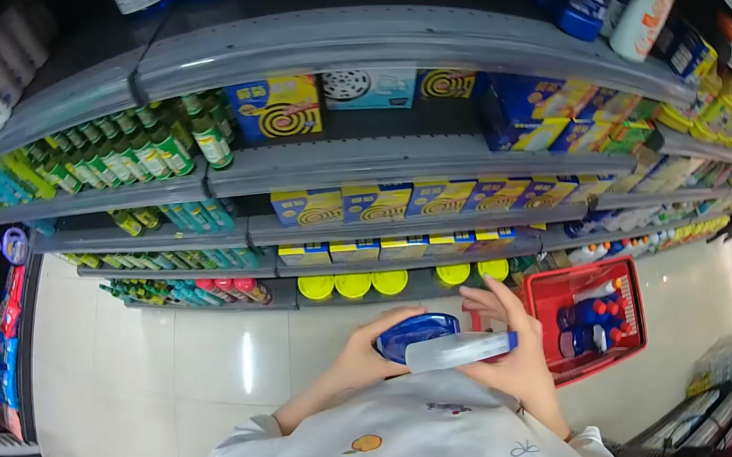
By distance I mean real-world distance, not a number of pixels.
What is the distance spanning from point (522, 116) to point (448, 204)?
0.29 meters

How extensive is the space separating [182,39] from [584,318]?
118.0 centimetres

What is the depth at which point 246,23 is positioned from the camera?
286 mm

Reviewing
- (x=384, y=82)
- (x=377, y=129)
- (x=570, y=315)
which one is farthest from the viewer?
(x=570, y=315)

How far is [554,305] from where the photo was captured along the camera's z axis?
0.93 m

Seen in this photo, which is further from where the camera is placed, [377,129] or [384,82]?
[377,129]

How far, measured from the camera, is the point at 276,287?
125.6cm

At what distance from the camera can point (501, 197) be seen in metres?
0.67

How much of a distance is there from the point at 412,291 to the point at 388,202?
78.3cm

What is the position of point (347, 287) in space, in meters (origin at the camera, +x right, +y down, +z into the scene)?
(-0.068, 0.222, 1.191)

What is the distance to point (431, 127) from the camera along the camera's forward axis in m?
0.54

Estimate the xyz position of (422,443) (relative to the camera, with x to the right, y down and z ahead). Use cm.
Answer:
(5.4, 18.9, 23.5)

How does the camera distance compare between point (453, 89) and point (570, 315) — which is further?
point (570, 315)

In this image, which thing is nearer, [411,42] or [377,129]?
[411,42]

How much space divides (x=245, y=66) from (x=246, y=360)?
12.584ft

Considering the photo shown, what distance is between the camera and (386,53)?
0.30 metres

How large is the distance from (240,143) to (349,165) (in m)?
0.19

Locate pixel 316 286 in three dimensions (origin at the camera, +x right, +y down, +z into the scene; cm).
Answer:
(-18.1, 21.8, 118.8)

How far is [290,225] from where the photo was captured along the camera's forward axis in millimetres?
686

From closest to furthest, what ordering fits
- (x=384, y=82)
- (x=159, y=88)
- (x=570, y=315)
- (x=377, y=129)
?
(x=159, y=88)
(x=384, y=82)
(x=377, y=129)
(x=570, y=315)

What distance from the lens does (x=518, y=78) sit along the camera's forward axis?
0.36 metres

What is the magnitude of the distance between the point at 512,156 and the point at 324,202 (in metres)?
0.37

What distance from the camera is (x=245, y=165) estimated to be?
0.49 meters
